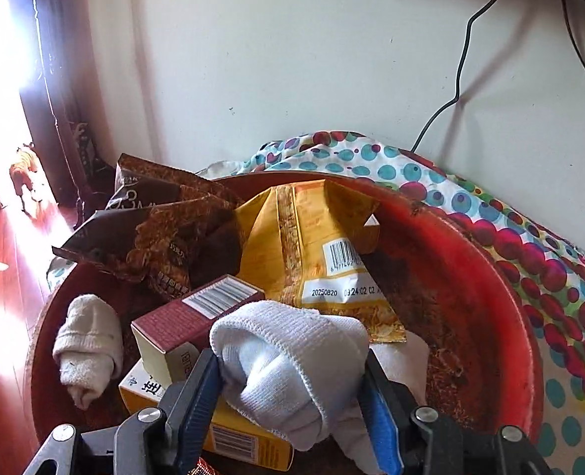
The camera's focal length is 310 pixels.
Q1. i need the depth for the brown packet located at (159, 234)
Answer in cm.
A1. 18.3 cm

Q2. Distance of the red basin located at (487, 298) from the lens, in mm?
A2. 189 mm

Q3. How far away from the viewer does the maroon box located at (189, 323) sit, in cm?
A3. 12.4 cm

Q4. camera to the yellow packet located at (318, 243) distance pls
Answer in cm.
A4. 17.5 cm

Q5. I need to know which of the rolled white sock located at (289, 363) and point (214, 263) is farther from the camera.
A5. point (214, 263)

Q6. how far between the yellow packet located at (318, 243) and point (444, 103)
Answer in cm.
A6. 32.7 cm

